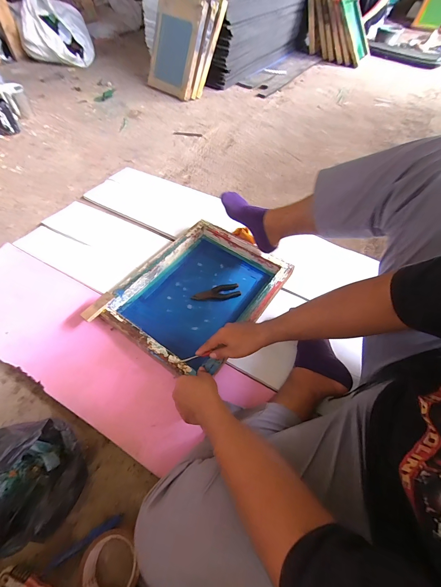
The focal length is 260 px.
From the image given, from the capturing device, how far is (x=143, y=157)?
1194mm

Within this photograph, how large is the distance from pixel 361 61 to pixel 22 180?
7.481ft

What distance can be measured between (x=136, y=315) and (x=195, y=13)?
1522mm

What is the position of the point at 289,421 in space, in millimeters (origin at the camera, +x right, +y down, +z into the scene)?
(135, 252, 513)

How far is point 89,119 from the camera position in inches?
53.52

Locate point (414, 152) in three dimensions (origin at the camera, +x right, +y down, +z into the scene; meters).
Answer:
(0.294, -0.214, 0.396)

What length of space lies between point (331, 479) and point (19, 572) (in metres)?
0.53

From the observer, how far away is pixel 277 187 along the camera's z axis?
1.10m

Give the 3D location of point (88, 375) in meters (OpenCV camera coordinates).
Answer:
(-0.312, 0.194, 0.619)

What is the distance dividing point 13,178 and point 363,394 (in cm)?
137.8

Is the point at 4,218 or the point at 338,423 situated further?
the point at 4,218

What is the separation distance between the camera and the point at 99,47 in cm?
175.6

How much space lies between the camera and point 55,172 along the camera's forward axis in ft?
3.56

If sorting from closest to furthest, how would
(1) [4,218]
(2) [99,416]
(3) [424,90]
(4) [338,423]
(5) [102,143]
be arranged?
(4) [338,423] < (2) [99,416] < (1) [4,218] < (5) [102,143] < (3) [424,90]

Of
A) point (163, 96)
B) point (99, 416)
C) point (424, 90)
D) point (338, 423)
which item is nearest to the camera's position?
point (338, 423)

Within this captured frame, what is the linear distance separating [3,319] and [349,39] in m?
2.45

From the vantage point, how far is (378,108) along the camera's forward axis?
61.34 inches

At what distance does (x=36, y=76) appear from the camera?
1540 mm

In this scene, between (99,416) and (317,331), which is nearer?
(317,331)

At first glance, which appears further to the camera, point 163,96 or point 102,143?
point 163,96

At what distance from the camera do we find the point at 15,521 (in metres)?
0.42

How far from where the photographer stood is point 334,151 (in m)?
1.23

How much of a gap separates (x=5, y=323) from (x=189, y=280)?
0.50 meters
